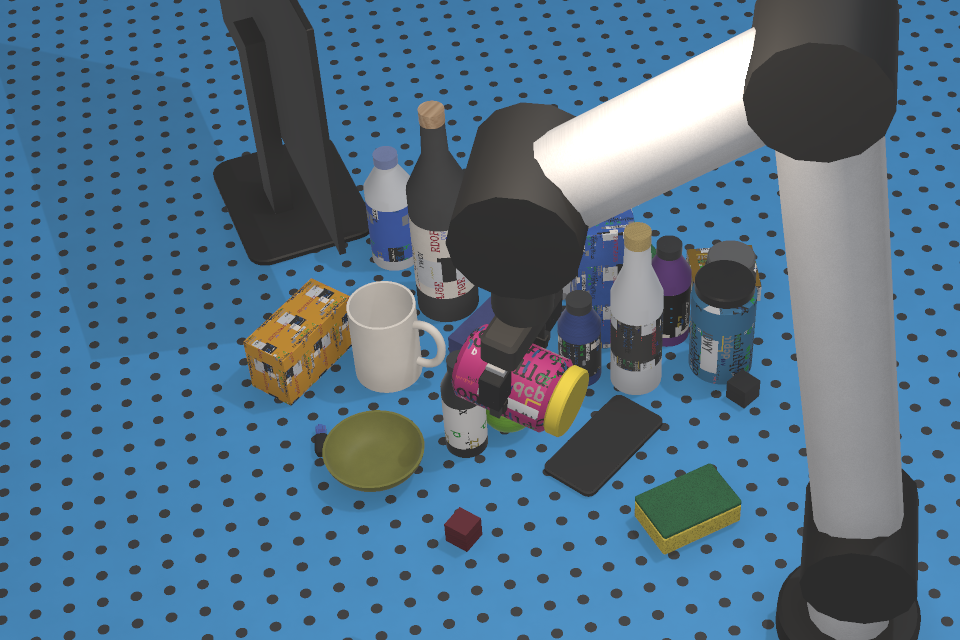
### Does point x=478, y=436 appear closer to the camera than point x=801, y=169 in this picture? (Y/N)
N

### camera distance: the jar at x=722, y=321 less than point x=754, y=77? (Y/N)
N

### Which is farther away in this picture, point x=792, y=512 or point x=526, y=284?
point x=792, y=512

